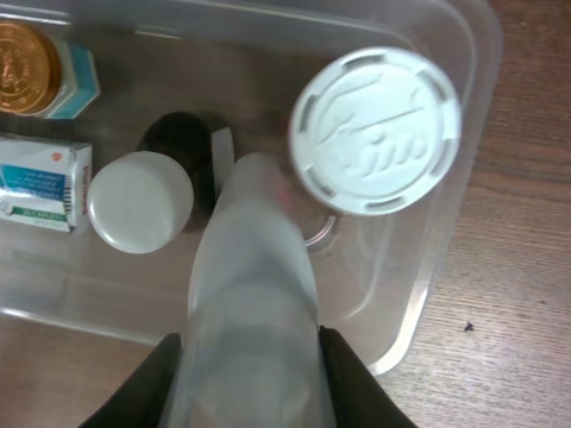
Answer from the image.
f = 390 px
In the image, is the pale tube up or down from the gold-capped bottle?
[1] up [2] down
Answer: 2
For the pale tube to reach the gold-capped bottle, which depth direction relative to the camera is needed: farther or closer?
[1] closer [2] farther
Answer: 2
Pick down or up: on screen, which way is the pale tube from the large white lid?
[1] down [2] up
Answer: 1
To end up at the gold-capped bottle, should the pale tube be nudged left or right?
[1] left [2] right
Answer: 1
At a 5 cm opening, is the large white lid narrow enough for the gripper fingers?
[1] Yes [2] No
Answer: 1
The large white lid is where the gold-capped bottle needs to go. Does it have to move closer to the camera or farther from the camera?
[1] farther [2] closer
Answer: 2
